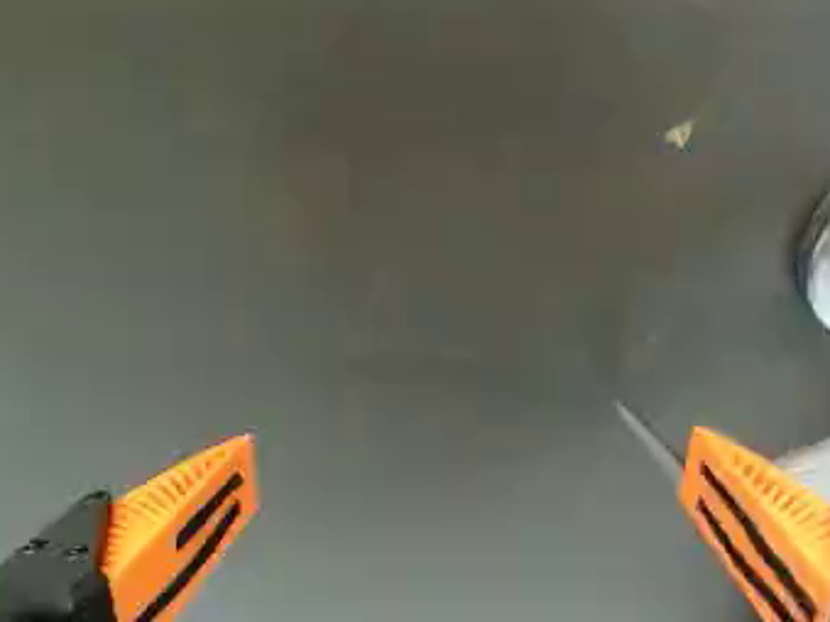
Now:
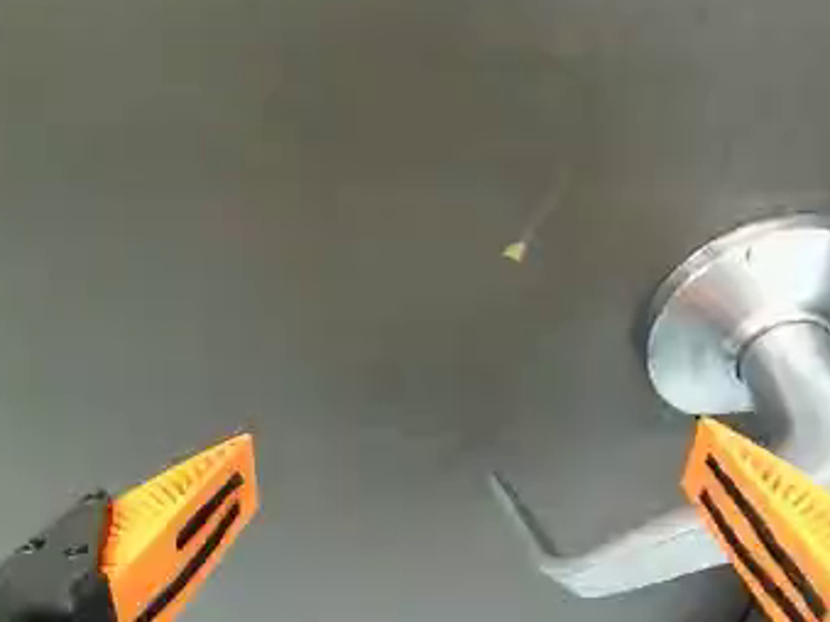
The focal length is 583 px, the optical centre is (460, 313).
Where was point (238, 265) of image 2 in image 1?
[360, 140]
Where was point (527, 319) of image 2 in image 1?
[672, 219]
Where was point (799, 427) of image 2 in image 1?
out of view
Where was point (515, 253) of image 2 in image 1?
[678, 136]
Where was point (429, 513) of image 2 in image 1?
[525, 442]
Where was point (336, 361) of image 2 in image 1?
[452, 261]
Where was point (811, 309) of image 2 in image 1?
out of view
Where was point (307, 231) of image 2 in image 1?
[442, 99]
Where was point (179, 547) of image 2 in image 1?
on the gripper
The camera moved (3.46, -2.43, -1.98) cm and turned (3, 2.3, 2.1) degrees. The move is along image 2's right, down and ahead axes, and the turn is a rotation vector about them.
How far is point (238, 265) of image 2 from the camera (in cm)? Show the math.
Match in image 1: (360, 140)
Lens distortion: small
With the camera's turn undone = (360, 140) rotated by (-3, -2.3, -2.1) degrees = (332, 176)
Parallax in x = 332 - 238 = 94 px
Pixels from centre = 332 - 460 = -128 px
Depth = (focal length × move right - pixels from centre × move ahead) / parallax = (583 × 3.46 - (-128) × (-1.98)) / 94 = (2017.18 - 253.44) / 94 = 1763.74 / 94 = 18.8 cm
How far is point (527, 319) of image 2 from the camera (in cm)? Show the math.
Match in image 1: (672, 219)
Lens distortion: small
With the camera's turn undone = (672, 219) rotated by (-3, -2.3, -2.1) degrees = (641, 244)
Parallax in x = 641 - 527 = 114 px
Pixels from centre = 641 - 460 = 181 px
Depth = (focal length × move right - pixels from centre × move ahead) / parallax = (583 × 3.46 - 181 × (-1.98)) / 114 = (2017.18 - (-358.38)) / 114 = 2375.56 / 114 = 20.8 cm
